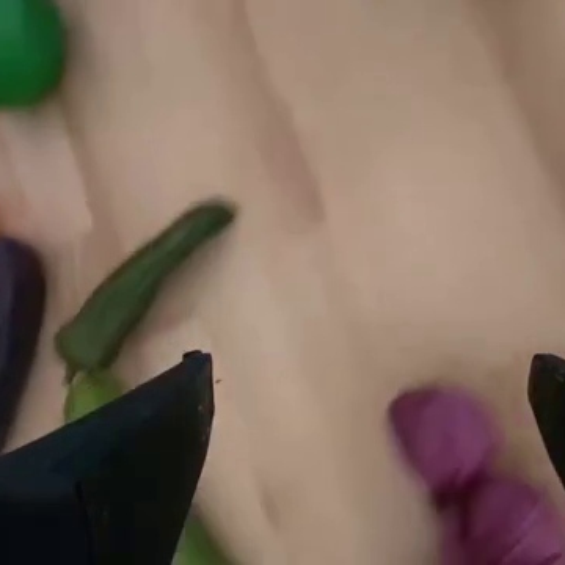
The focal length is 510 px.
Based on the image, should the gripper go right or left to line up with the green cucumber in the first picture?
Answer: Left.
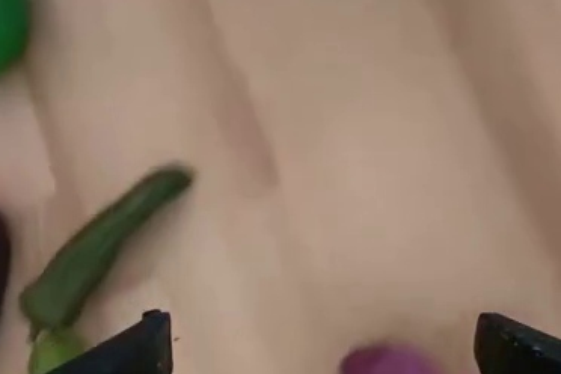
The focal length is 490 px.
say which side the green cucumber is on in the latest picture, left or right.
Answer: Left.
